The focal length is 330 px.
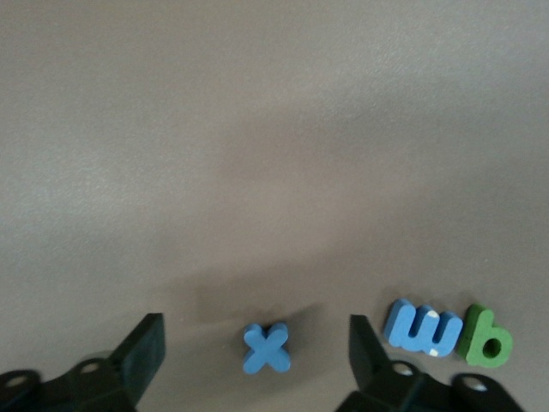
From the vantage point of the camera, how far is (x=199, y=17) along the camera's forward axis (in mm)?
151

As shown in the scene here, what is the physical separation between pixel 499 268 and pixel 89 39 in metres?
0.23

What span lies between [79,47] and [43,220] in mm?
83

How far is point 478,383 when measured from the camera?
9.6 cm

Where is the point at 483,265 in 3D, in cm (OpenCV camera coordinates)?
(11.1, 3.0, 17.8)

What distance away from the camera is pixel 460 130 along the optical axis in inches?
6.53

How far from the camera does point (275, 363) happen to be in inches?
6.74

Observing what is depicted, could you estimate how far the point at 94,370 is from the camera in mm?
105

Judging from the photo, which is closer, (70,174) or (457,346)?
(70,174)

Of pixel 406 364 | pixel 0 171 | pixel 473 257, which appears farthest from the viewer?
pixel 473 257

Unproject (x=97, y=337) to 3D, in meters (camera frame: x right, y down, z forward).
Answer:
(-0.093, 0.066, 0.171)

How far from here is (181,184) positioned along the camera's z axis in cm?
16.1

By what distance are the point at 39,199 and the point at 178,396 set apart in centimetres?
12.4

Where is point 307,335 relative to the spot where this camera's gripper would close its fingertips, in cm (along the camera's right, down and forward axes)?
(2.7, 0.5, 1.3)

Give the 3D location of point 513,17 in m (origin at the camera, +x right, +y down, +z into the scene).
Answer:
(0.114, -0.092, 0.159)

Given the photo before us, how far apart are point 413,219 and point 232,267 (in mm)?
96

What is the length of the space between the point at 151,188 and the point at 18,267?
0.253ft

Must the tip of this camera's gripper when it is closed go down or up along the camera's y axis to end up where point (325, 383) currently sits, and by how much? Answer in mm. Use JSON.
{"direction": "down", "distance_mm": 34}

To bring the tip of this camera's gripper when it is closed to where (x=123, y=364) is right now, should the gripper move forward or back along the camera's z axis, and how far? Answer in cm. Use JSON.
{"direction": "back", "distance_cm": 4.9}

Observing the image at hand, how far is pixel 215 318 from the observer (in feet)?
0.57

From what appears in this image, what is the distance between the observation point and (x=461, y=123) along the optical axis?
16.5 cm

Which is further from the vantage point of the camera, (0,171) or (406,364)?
(0,171)

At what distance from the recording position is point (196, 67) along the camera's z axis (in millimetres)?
154

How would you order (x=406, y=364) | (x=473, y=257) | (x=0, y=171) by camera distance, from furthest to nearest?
(x=473, y=257)
(x=0, y=171)
(x=406, y=364)

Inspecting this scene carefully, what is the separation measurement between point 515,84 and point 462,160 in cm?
4.5

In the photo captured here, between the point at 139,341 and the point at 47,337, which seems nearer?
the point at 139,341

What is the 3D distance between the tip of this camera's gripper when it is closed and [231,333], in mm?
18
